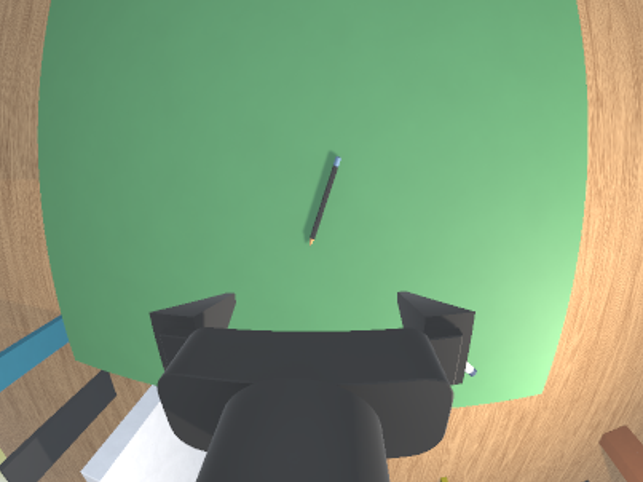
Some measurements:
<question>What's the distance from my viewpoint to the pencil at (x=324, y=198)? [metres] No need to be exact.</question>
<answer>0.45m.</answer>
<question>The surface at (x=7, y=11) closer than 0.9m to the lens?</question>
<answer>Nope.</answer>
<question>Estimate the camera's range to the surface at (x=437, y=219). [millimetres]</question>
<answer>455mm.</answer>
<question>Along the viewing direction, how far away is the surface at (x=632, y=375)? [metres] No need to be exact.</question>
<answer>1.45m.</answer>
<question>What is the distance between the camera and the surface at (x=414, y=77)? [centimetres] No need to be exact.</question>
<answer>41cm.</answer>
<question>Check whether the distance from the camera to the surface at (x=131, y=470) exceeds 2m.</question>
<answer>Nope.</answer>
